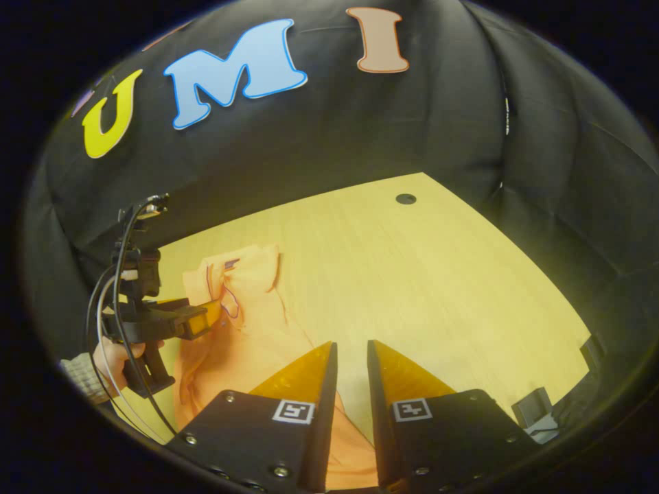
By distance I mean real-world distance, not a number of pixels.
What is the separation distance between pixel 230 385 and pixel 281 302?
7.37 inches

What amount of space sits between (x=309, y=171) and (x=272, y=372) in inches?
21.94

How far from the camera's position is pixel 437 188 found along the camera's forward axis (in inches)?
22.46

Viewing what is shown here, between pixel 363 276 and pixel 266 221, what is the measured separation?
364 mm

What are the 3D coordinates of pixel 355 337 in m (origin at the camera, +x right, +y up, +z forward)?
(0.036, -0.149, 0.291)

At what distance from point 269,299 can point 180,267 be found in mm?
369

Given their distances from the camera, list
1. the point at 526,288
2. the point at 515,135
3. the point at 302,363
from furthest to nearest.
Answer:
the point at 515,135 > the point at 526,288 > the point at 302,363

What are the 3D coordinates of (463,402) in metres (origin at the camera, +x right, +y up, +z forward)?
(0.052, -0.072, 0.054)

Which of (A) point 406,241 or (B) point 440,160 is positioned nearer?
(A) point 406,241

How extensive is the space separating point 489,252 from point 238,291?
0.498 metres

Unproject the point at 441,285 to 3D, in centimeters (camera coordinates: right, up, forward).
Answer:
(18.2, -7.2, 32.3)

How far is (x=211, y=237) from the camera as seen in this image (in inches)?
24.41

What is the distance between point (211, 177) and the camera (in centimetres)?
53.4

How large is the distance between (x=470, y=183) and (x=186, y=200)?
34.82 inches

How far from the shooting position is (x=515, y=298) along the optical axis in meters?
0.257

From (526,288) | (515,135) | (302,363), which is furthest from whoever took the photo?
(515,135)

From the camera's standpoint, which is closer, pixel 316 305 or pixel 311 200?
pixel 316 305

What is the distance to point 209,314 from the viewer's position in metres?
0.238

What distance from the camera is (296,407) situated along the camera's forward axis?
6.5 cm

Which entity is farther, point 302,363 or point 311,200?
point 311,200

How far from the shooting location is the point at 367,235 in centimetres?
46.8

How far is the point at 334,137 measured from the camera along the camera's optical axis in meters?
0.524

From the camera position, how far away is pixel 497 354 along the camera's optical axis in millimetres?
203
